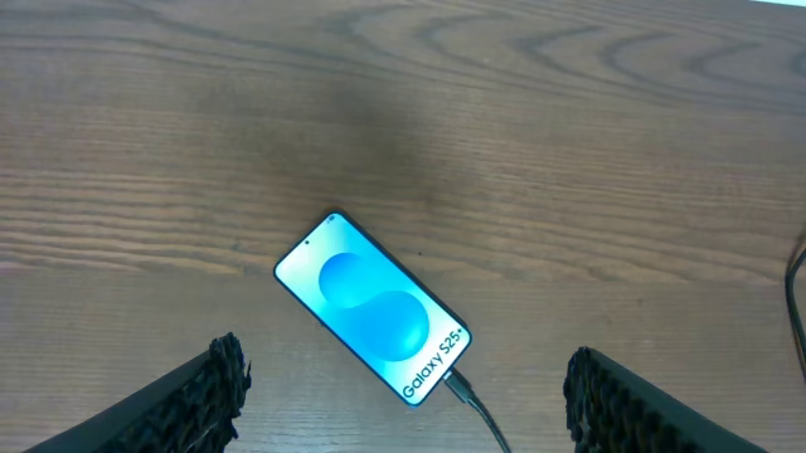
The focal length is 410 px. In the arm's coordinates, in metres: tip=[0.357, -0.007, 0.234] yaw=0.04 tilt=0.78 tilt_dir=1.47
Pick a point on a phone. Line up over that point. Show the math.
Phone: pixel (343, 276)
Where the gripper would land: (361, 363)
Gap right in the picture ≈ -0.017 m
Gap up in the picture ≈ 0.067 m
Picture right, in the arm's axes = (cos(yaw), sin(yaw)) = (cos(0.04), sin(0.04)) = (0.999, 0.040)
Picture up, in the arm's axes = (-sin(yaw), cos(yaw)) = (-0.040, 0.999)
Move = gap right × picture right + gap up × picture up = -0.017 × (0.999, 0.040) + 0.067 × (-0.040, 0.999) = (-0.020, 0.066) m
Target = tip + move = (0.357, -0.007) + (-0.020, 0.066) = (0.337, 0.059) m
Distance to move = √((-0.020)² + 0.066²) = 0.069 m
Lined up before moving (within 0.02 m)? 0.069 ≥ 0.02, so no
